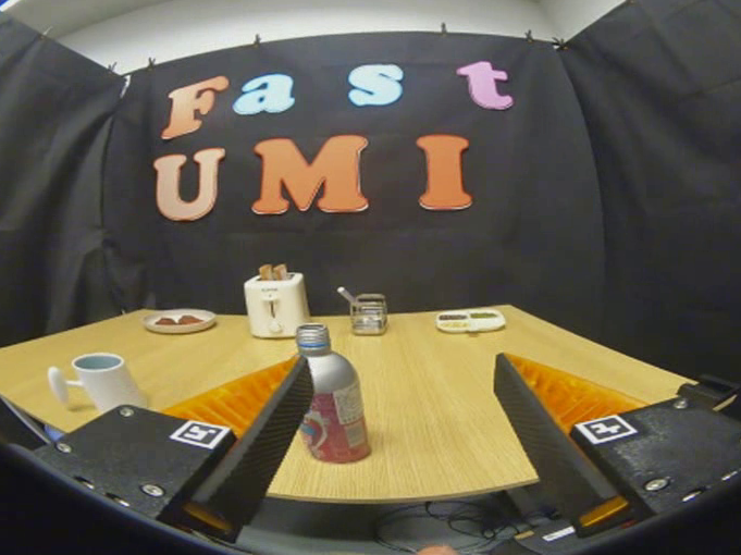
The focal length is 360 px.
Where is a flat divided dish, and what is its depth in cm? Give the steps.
Position in the image: (470, 321)
Edges: (434, 321), (505, 321)
Apparent span = 505 - 434 = 71 px
Physical span ≈ 16.8 cm
Distance from the camera = focal length × physical span / apparent span = 360 × 16.8 / 71 = 85.2 cm
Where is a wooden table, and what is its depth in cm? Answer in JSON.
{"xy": [436, 442], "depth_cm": 32.1}
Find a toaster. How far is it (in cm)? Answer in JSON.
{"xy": [276, 301], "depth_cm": 75.2}
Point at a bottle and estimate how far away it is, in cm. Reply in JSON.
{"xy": [332, 398], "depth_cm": 25.5}
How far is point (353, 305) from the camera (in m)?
0.784
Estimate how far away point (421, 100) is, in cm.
100.7
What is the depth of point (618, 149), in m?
0.865
